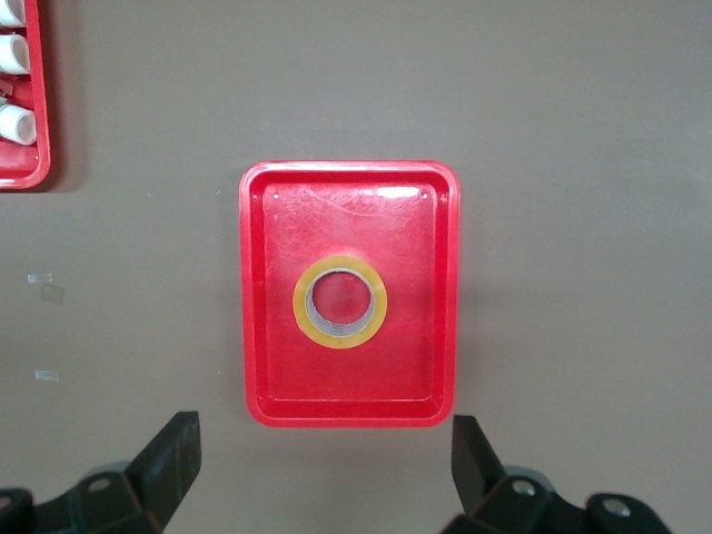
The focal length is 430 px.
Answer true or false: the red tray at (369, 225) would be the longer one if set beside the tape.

true

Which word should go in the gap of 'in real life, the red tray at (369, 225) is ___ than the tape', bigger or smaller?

bigger

